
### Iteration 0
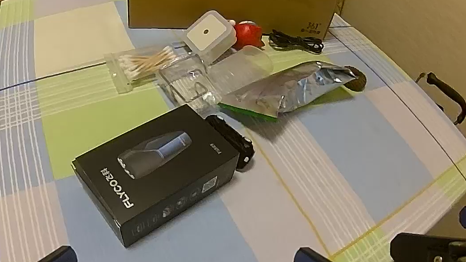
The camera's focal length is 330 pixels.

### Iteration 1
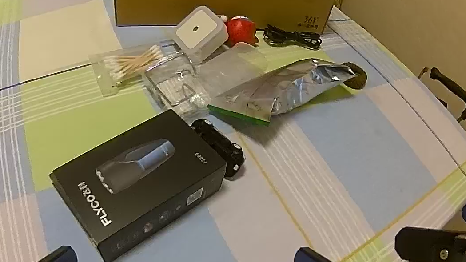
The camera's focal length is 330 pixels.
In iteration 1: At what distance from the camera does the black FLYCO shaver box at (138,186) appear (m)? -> about 0.258 m
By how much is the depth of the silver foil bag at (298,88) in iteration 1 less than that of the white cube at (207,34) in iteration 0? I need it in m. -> 0.097 m
